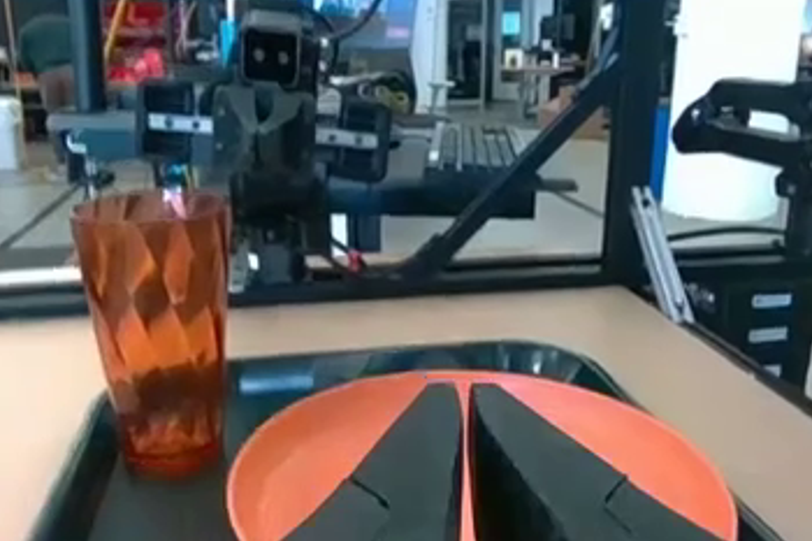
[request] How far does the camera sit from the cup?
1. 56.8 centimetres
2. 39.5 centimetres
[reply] 2
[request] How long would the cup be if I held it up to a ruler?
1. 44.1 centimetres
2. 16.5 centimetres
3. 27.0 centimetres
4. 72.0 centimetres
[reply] 2
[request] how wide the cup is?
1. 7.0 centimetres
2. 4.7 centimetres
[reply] 1
